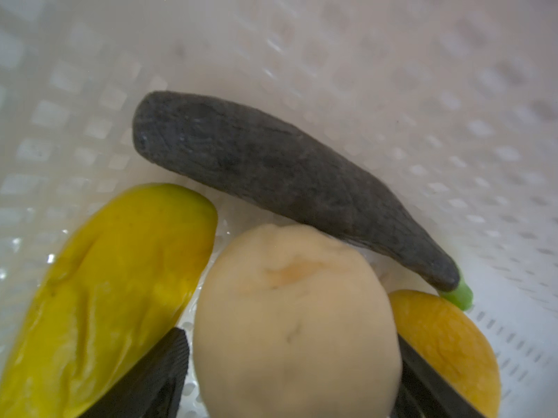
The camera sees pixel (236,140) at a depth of 7.5 centimetres.
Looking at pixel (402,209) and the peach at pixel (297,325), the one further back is pixel (402,209).
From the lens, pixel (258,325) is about 6.3 centimetres away.
